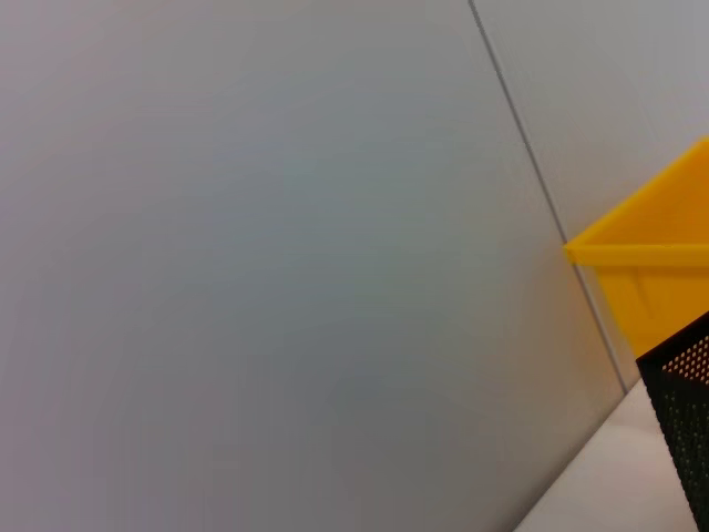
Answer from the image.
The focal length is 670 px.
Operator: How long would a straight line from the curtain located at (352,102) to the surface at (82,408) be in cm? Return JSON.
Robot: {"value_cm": null}
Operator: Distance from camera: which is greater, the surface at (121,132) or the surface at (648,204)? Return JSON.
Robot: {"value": "surface at (648,204)"}
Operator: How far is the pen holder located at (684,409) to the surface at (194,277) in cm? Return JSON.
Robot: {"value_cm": 18.8}
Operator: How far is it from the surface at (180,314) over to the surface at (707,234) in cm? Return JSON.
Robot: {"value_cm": 31.3}
